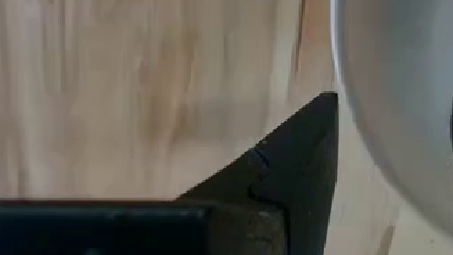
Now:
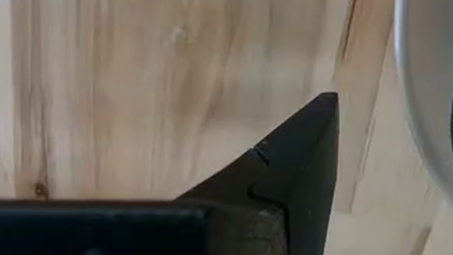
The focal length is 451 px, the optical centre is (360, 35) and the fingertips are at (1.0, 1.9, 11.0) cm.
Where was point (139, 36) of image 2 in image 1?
[103, 66]
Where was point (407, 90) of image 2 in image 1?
[355, 102]
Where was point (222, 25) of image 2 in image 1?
[180, 51]
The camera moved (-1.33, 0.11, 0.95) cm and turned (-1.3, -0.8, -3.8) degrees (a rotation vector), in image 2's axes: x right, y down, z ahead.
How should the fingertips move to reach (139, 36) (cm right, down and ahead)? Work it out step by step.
Match in image 1: (103, 66)
Lens distortion: small
With the camera's turn undone = (103, 66) rotated by (1.3, 0.8, 3.8) degrees = (110, 39)
Shift in x = 110 - 139 = -29 px
Pixels from centre = 110 - 360 = -250 px
Depth = (focal length * move right - pixels from centre * move ahead) / shift = (451 * (-1.33) - (-250) * 0.95) / (-29) = (-599.83 - (-237.5)) / (-29) = -362.33 / (-29) = 12.5 cm
Right of the camera = (x - centre x) * depth / focal length = (139 - 360) * 12.5 / 451 = -6.1 cm
Down from the camera = (y - centre y) * depth / focal length = (36 - 35) * 12.5 / 451 = 0.0 cm
Offset = (right, down, depth) - fingertips = (-6.1, 0.0, 12.5) - (1.0, 1.9, 11.0) = (-7.1, -1.9, 1.5) cm
Between the fingers? no
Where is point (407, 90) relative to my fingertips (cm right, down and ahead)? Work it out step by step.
Match in image 1: (355, 102)
Lens distortion: small
With the camera's turn undone = (355, 102) rotated by (1.3, 0.8, 3.8) degrees = (357, 91)
Shift in x = 357 - 407 = -50 px
Pixels from centre = 357 - 360 = -3 px
Depth = (focal length * move right - pixels from centre * move ahead) / shift = (451 * (-1.33) - (-3) * 0.95) / (-50) = (-599.83 - (-2.85)) / (-50) = -596.98 / (-50) = 11.9 cm
Right of the camera = (x - centre x) * depth / focal length = (407 - 360) * 11.9 / 451 = 1.2 cm
Down from the camera = (y - centre y) * depth / focal length = (90 - 35) * 11.9 / 451 = 1.5 cm
Offset = (right, down, depth) - fingertips = (1.2, 1.5, 11.9) - (1.0, 1.9, 11.0) = (0.2, -0.4, 0.9) cm
Between the fingers? maybe
